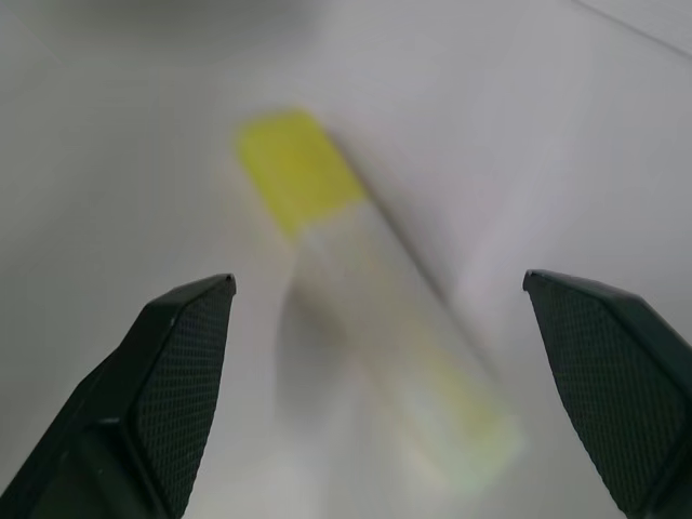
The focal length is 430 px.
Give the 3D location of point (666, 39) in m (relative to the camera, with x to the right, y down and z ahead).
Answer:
(0.155, -0.105, 0.201)

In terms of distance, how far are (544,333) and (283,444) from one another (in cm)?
7.5

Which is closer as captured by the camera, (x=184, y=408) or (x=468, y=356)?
(x=184, y=408)

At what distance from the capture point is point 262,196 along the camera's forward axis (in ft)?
0.47

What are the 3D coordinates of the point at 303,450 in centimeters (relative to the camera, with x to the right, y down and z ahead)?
(-1.0, 5.4, 12.0)

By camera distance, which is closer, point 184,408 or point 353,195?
point 184,408

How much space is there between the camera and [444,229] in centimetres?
15.1

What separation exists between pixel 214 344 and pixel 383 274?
0.225 ft

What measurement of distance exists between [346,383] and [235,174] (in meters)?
0.08

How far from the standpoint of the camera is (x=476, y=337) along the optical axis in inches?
5.40

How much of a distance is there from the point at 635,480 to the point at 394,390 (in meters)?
0.07

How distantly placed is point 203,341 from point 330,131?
0.333 ft

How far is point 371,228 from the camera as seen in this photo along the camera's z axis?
145 mm

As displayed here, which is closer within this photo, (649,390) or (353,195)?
(649,390)

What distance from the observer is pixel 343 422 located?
0.12 metres

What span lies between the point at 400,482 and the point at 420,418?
0.02 meters

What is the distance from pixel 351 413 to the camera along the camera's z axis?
126mm

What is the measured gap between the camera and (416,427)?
12.7cm

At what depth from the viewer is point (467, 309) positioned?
0.462 ft

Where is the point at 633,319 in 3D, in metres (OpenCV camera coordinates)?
(0.048, 0.010, 0.069)

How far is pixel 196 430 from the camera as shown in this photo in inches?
2.99
